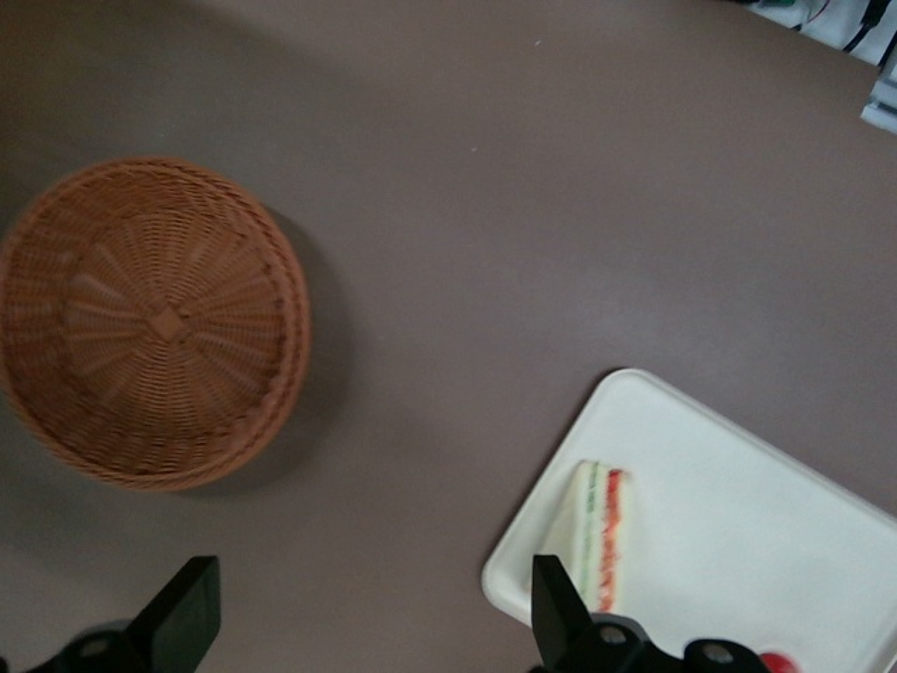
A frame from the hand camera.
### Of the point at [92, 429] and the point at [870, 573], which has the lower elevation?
Of the point at [92, 429] and the point at [870, 573], the point at [870, 573] is lower.

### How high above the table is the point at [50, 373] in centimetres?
The point at [50, 373] is 2.7 cm above the table.

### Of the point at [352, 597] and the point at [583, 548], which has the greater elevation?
Of the point at [352, 597] and the point at [583, 548], the point at [583, 548] is higher.

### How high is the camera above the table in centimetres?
The lens's height over the table is 51.3 cm.

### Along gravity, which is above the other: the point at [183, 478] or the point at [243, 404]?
The one that's higher is the point at [183, 478].

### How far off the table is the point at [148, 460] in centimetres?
The point at [148, 460] is 4.0 cm above the table.

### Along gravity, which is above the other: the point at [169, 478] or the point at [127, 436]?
The one that's higher is the point at [169, 478].

